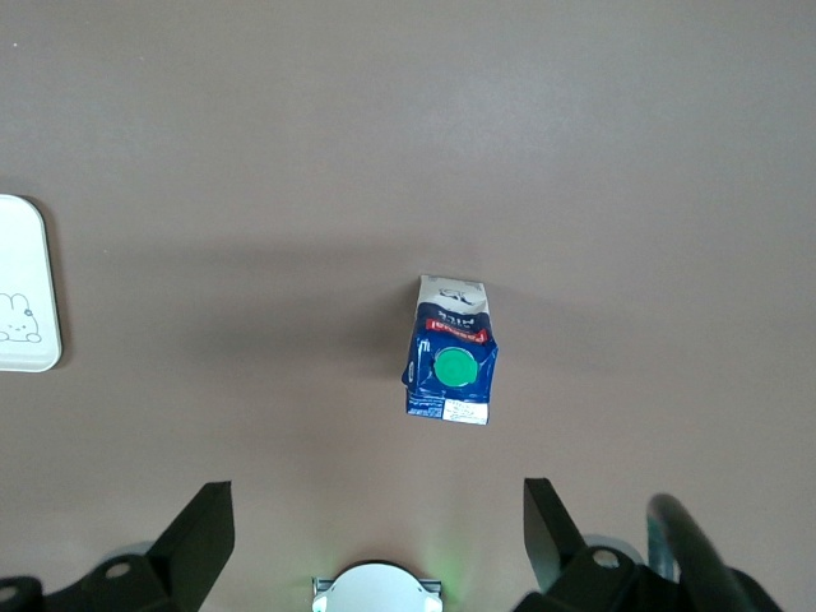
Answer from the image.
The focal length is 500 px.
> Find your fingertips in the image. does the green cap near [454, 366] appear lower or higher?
higher
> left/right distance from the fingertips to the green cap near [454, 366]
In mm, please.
49 to the right
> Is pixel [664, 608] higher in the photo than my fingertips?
no
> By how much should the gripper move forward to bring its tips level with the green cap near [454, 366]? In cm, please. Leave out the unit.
23.9
